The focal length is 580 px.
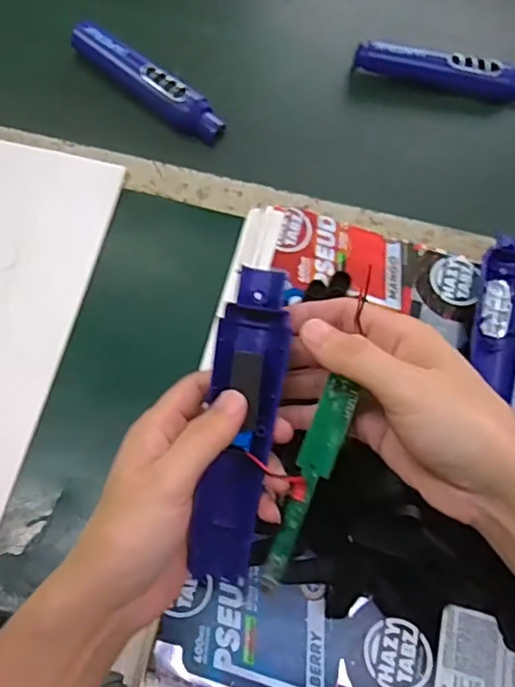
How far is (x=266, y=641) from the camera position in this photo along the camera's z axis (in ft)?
1.193

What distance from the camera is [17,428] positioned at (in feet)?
1.337

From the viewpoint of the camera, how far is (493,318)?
489 millimetres

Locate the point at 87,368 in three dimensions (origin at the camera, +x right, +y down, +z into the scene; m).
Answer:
(-0.133, 0.020, 0.438)

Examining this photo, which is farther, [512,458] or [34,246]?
[34,246]

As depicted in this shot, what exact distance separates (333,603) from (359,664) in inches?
1.52

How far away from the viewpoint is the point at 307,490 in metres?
0.321

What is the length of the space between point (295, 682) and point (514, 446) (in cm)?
20.6

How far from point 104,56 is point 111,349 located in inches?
11.47

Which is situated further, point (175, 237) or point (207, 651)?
point (175, 237)

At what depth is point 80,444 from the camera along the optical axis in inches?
16.45

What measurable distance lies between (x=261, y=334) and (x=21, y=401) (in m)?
0.206

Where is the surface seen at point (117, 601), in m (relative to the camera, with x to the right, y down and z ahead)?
(-0.066, 0.122, 0.262)

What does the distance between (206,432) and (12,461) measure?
7.76 inches

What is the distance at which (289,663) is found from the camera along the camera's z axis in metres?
0.360

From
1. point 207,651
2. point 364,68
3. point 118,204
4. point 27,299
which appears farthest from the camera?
point 364,68

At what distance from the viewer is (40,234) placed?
478 millimetres

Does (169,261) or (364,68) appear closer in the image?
(169,261)

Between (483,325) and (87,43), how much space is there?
0.440m

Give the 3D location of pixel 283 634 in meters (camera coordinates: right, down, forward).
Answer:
(0.016, 0.188, 0.367)

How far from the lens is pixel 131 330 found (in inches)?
18.04

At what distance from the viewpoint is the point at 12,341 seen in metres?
0.432

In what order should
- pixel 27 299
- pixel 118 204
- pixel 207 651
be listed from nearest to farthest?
pixel 207 651 → pixel 27 299 → pixel 118 204
